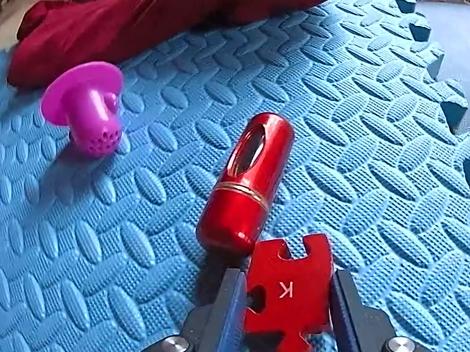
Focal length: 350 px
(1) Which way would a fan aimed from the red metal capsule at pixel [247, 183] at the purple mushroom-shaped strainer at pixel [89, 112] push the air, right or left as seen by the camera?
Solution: left
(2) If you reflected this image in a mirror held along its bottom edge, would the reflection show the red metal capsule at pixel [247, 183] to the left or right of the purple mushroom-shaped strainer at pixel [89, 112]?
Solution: right
